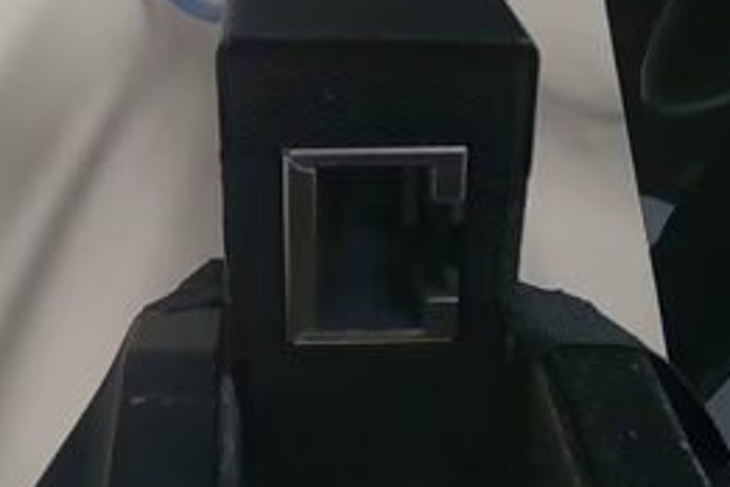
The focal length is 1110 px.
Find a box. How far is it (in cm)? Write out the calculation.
Location: (370, 289)
Endpoints: (230, 302), (504, 302)
Size in the image = 504 - 230 = 274 px
True size ≈ 1.9 cm
Depth = focal length × true size / size in the image = 1110 × 1.9 / 274 = 7.7 cm
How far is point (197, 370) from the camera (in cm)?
7.7
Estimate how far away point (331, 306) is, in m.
0.078
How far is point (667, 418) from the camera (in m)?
0.071
